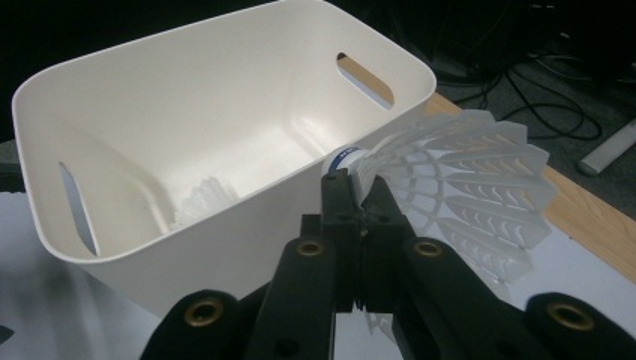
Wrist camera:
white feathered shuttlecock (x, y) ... (458, 186)
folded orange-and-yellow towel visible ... No
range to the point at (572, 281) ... 0.292 meters
